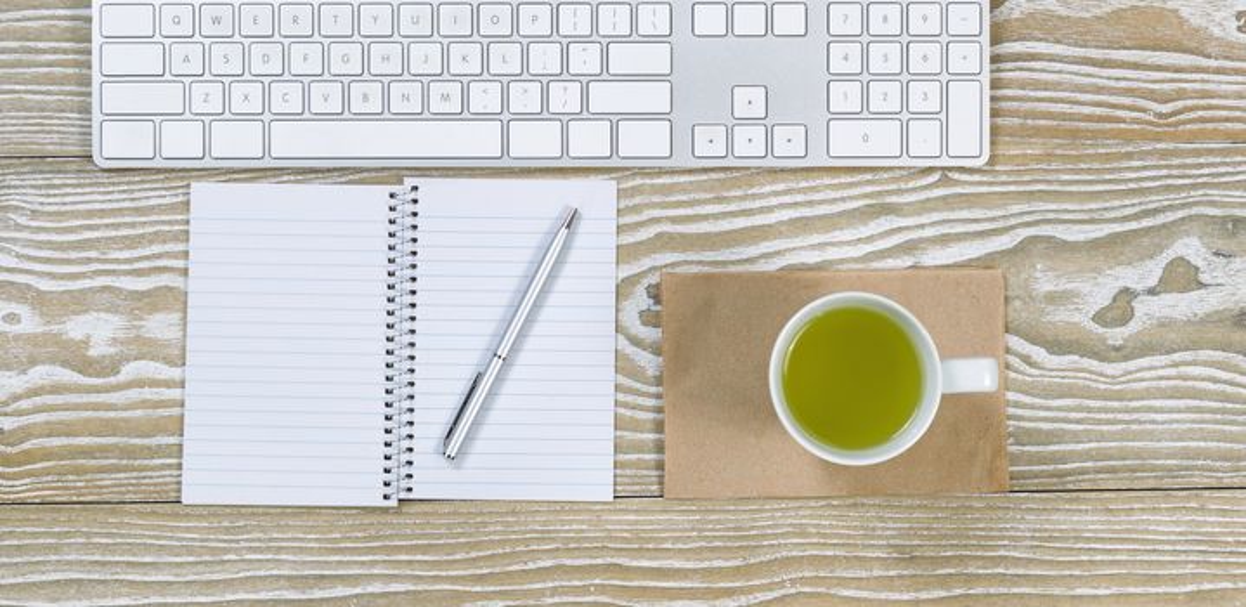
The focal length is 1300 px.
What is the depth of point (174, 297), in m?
0.64
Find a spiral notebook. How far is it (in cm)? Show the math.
Location: (394, 342)
Opposite edges: (186, 349), (612, 335)
Size in the image = sqrt((612 - 186)^2 + (349 - 335)^2) = 426 px
Actual size ≈ 20.8 cm
Depth = focal length * actual size / size in the image = 1300 * 20.8 / 426 = 63.5 cm
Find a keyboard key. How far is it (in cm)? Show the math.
Location: (385, 139)
Opposite edges: (271, 139), (501, 139)
Size in the image = 501 - 271 = 230 px
Actual size ≈ 11.2 cm
Depth = focal length * actual size / size in the image = 1300 * 11.2 / 230 = 63.3 cm
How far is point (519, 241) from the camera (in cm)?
63.6
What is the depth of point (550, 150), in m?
0.63
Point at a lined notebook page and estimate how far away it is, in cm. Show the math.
Location: (286, 347)
Opposite edges: (279, 503), (290, 188)
Size in the image = sqrt((290 - 279)^2 + (503 - 188)^2) = 315 px
Actual size ≈ 15.4 cm
Depth = focal length * actual size / size in the image = 1300 * 15.4 / 315 = 63.6 cm
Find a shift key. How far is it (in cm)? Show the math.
Location: (629, 97)
Opposite edges: (590, 97), (669, 97)
Size in the image = 669 - 590 = 79 px
Actual size ≈ 3.9 cm
Depth = focal length * actual size / size in the image = 1300 * 3.9 / 79 = 64.2 cm
